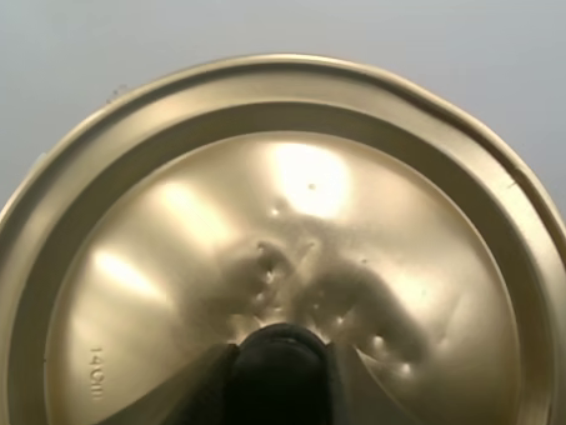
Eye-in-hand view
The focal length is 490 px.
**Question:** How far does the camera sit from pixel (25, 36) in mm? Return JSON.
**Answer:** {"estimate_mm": 341}

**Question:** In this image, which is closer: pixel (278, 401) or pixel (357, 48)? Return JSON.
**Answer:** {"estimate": "pixel (278, 401)"}

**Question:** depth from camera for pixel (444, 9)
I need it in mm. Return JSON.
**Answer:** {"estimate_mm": 389}

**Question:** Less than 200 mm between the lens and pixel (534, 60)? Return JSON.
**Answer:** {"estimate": false}

